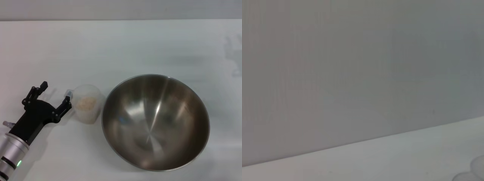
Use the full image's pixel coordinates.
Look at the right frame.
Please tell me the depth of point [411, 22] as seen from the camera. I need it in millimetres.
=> Around 534mm.
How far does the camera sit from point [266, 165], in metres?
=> Around 0.472m.
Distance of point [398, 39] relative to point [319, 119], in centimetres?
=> Around 25.6cm.
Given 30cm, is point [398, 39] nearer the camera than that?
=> No.
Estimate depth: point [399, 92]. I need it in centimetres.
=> Around 56.9cm.
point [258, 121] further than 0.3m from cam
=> Yes.
